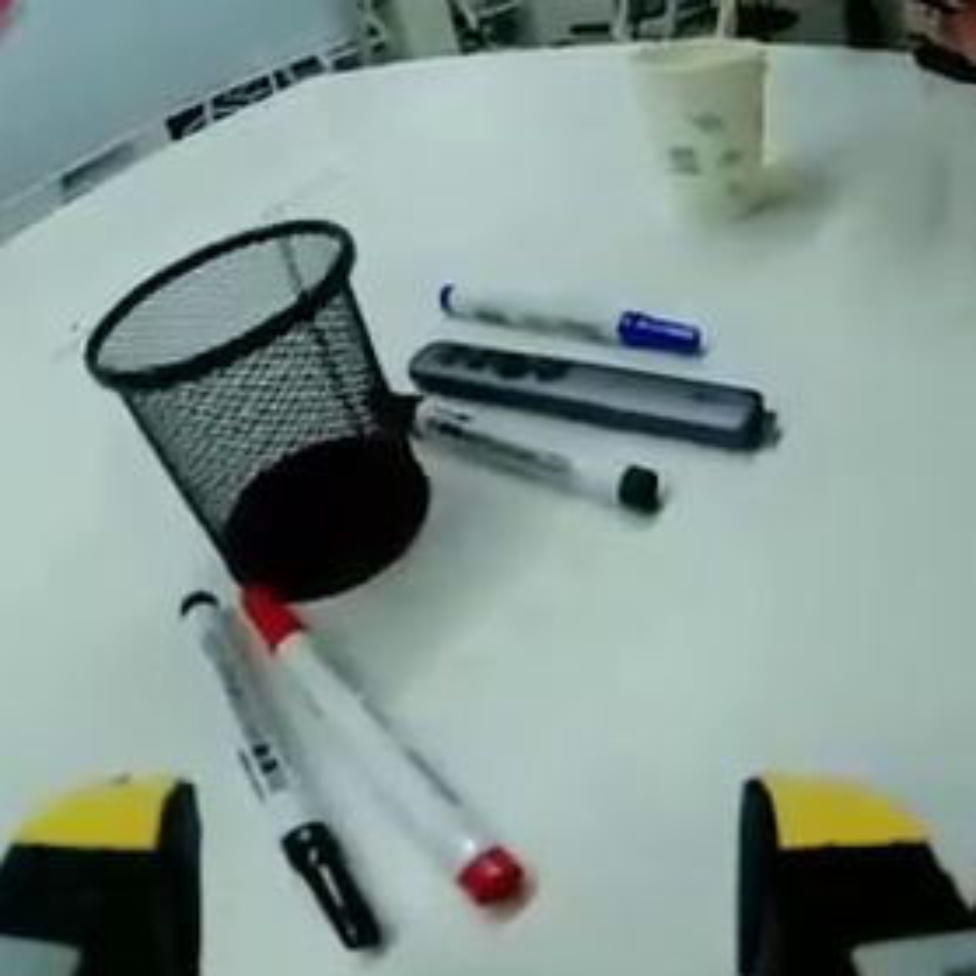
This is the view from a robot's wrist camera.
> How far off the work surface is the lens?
It's 17.2 centimeters up.
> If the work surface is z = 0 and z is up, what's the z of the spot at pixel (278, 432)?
It's 6.5 centimeters up.
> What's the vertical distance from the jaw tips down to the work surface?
I'd estimate 6.0 centimeters.
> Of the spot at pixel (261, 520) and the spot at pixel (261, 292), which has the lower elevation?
It's the spot at pixel (261, 520).
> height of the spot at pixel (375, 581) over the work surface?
Its height is 0.0 centimeters.
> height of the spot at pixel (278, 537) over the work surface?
Its height is 2.9 centimeters.
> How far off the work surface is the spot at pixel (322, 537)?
Its height is 2.3 centimeters.
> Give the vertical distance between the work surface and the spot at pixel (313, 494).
Its height is 4.0 centimeters.
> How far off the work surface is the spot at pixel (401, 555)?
Its height is 0.0 centimeters.
